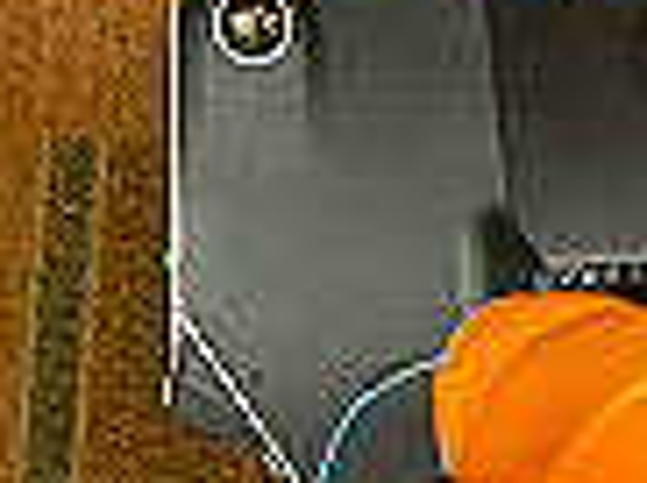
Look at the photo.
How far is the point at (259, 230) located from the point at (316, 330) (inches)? About 3.0 in apart.
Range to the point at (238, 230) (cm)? 42.6 cm from the camera.
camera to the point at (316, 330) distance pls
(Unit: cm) The camera is 42.1 cm from the point at (316, 330).
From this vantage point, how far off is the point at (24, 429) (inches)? Roughly 26.6 in.
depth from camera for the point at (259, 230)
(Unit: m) Looks like 0.427 m.
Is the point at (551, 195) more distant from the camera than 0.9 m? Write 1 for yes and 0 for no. 0
